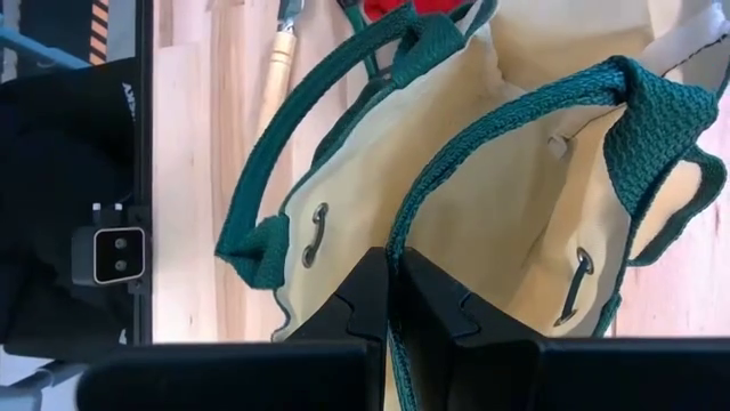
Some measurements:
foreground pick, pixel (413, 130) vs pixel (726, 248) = pixel (413, 130)
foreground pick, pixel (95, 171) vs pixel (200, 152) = pixel (200, 152)
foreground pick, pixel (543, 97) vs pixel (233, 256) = pixel (543, 97)
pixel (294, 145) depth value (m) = 0.29
